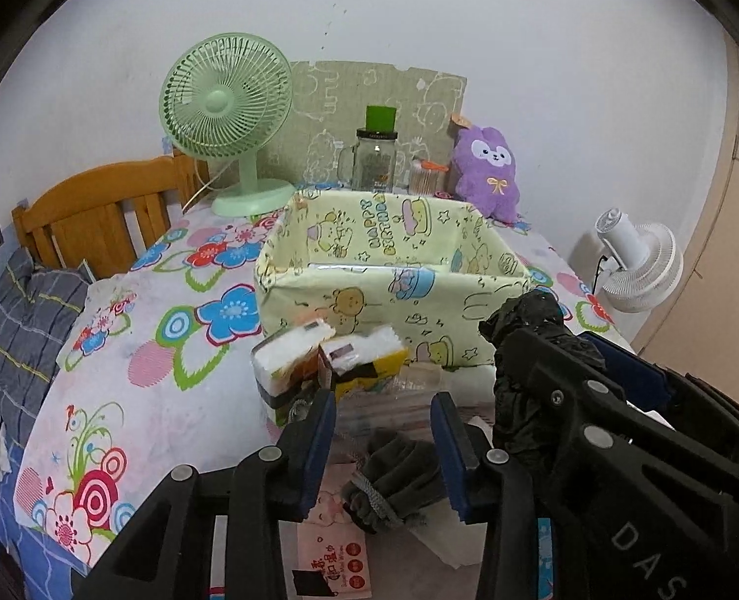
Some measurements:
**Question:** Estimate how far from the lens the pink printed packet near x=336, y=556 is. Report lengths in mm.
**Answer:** 123 millimetres.

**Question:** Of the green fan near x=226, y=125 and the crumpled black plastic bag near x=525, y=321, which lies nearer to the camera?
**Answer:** The crumpled black plastic bag.

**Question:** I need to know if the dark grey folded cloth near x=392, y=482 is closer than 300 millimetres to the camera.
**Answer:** Yes.

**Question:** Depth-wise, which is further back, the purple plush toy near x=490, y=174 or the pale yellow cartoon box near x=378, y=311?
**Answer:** The purple plush toy.

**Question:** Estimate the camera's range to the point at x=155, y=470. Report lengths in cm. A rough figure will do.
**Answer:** 15 centimetres.

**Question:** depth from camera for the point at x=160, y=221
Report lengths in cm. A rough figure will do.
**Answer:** 62 centimetres.

